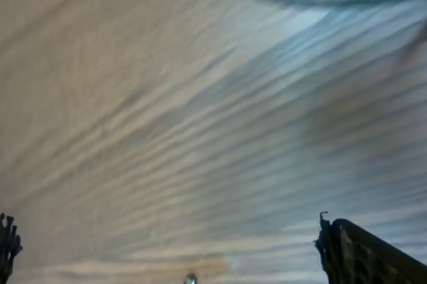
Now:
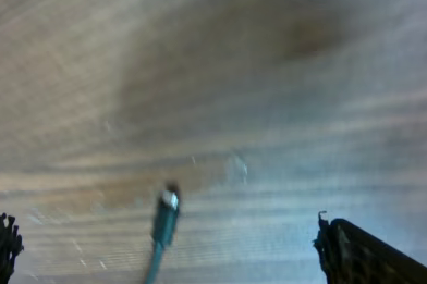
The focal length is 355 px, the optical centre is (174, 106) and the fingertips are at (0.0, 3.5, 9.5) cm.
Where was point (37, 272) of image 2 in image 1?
out of view
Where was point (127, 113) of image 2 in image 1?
[165, 223]
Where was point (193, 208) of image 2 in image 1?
out of view
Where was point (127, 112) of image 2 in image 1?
[165, 223]
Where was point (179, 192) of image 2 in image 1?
[196, 279]
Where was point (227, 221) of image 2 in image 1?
out of view
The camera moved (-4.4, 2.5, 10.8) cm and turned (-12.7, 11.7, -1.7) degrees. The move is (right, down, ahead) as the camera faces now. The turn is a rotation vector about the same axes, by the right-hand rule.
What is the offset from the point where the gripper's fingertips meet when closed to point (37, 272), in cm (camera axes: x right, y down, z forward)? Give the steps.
In image 1: out of view, so can't triangulate
Depth by eye ~ 22.0 cm
Right of the camera ~ -8.6 cm
Down from the camera ~ 10.4 cm
From the fingertips = (right, down, depth) - fingertips = (-8.6, 10.4, 22.0) - (0.0, 3.5, 9.5) = (-8.6, 6.9, 12.5) cm
If I closed now, would that point be between the fingertips? no
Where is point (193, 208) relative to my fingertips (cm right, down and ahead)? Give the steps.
In image 1: out of view, so can't triangulate
Depth by eye ~ 17.6 cm
Right of the camera = (x - centre x) * depth / focal length = (193 - 174) * 17.6 / 355 = 0.9 cm
Down from the camera = (y - centre y) * depth / focal length = (208 - 106) * 17.6 / 355 = 5.1 cm
From the fingertips = (right, down, depth) - fingertips = (0.9, 5.1, 17.6) - (0.0, 3.5, 9.5) = (0.9, 1.6, 8.1) cm
If I closed now, would that point be between the fingertips? no
